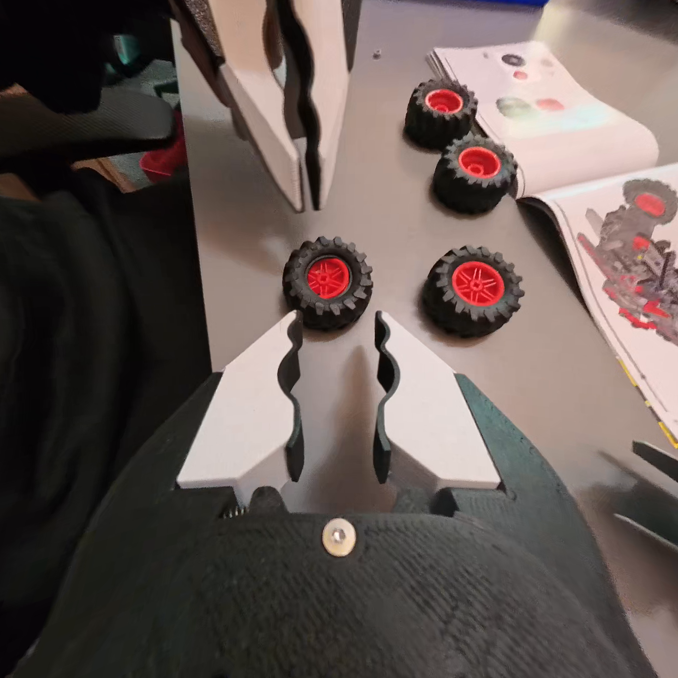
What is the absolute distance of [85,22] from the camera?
18.7cm

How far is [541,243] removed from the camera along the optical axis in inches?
8.32

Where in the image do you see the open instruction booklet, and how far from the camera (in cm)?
[572, 120], 24.8 cm

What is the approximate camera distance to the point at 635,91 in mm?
280

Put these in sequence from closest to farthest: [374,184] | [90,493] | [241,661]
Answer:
[241,661] < [90,493] < [374,184]

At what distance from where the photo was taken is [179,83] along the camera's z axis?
0.269 meters

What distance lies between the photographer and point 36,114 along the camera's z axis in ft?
0.927

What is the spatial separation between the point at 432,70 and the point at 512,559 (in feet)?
1.289

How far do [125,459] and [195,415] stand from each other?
0.175 m

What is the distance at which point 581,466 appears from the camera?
6.17 inches

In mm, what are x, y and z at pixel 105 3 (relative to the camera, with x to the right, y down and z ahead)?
(-149, -214, 182)

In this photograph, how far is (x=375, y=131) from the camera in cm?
25.1

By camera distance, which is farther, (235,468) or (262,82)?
(262,82)

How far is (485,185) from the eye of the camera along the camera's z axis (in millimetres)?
197

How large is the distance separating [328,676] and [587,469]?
0.185 metres

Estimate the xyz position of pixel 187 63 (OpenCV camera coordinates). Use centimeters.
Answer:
(-14.9, -27.1, 28.0)

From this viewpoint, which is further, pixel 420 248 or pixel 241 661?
pixel 420 248

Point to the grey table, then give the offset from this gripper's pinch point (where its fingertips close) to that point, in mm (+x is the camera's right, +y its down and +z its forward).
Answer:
(338, 403), offset (-1, 52, 14)

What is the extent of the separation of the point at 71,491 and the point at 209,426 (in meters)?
0.180
